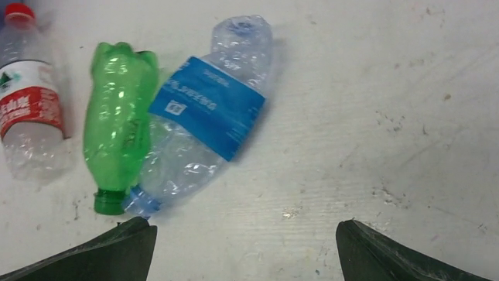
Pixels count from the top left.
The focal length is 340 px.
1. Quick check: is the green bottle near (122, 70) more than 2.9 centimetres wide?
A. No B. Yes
B. Yes
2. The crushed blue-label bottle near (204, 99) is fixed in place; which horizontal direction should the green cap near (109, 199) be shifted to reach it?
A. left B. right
B. right
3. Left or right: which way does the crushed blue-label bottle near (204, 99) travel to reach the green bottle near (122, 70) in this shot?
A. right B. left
B. left
